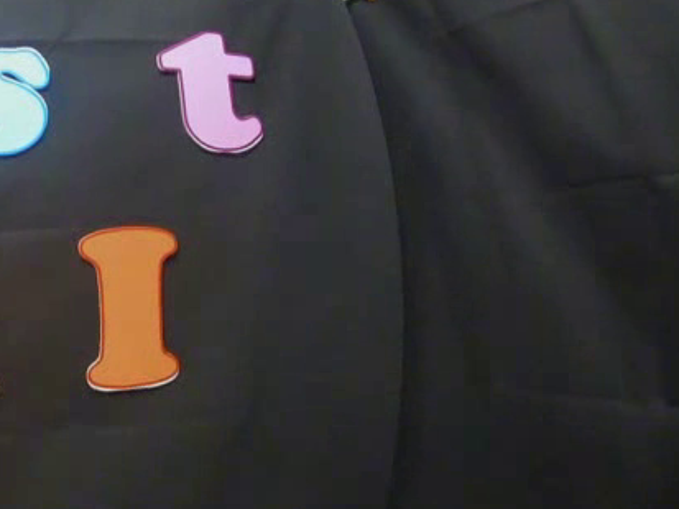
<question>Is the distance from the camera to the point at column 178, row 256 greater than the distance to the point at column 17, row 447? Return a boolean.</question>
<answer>True</answer>
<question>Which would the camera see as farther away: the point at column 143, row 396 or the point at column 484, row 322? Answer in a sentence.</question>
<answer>In terms of distance to the camera, between the point at column 143, row 396 and the point at column 484, row 322 the larger belongs to the point at column 484, row 322.</answer>
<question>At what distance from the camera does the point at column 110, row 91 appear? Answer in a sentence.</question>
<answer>From where the picture was taken, the point at column 110, row 91 is about 86.8 cm away.</answer>
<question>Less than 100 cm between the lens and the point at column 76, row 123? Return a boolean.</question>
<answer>True</answer>
